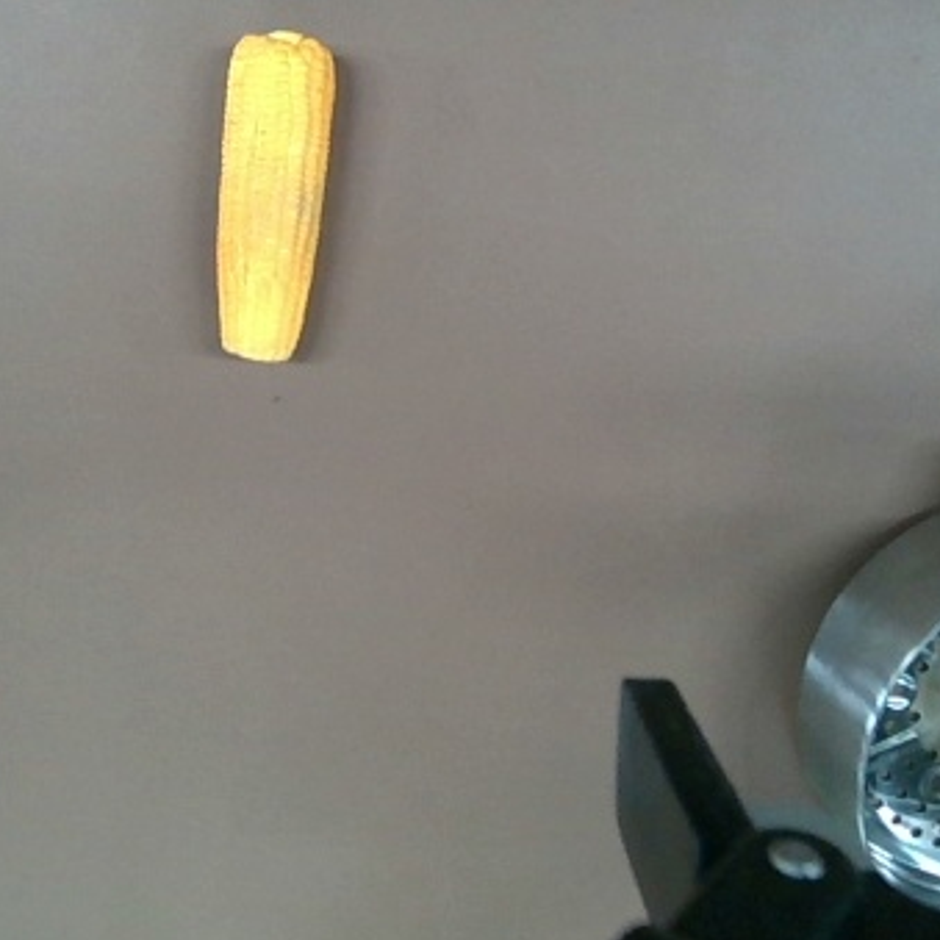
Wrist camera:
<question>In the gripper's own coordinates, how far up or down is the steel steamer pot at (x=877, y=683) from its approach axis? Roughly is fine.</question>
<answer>Down 16 cm</answer>
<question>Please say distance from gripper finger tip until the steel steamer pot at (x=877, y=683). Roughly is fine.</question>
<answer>About 44 cm</answer>
